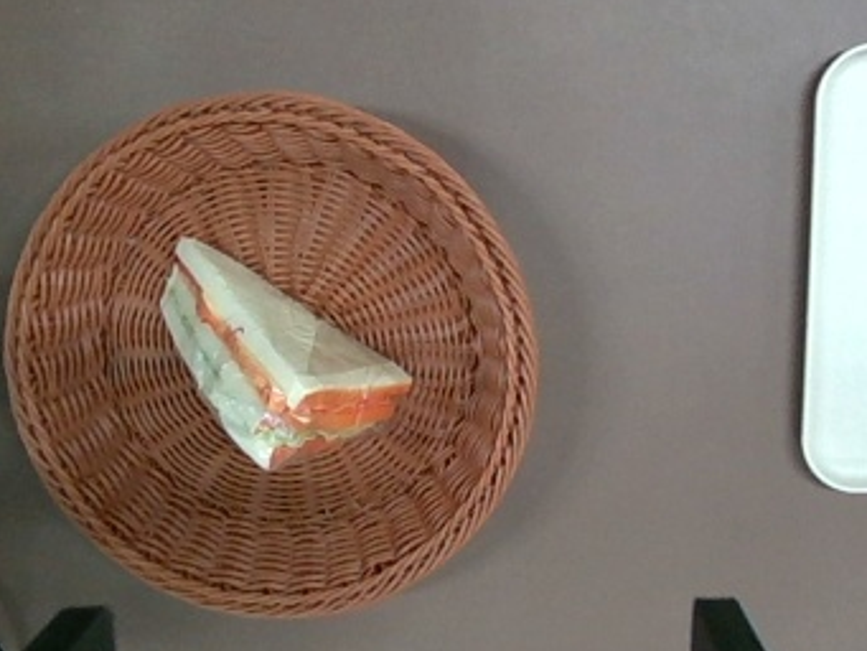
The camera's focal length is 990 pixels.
Ignore everything else; how wide is the round reddish-brown basket located at (308, 186)? Tell me briefly.
Something like 291 mm.

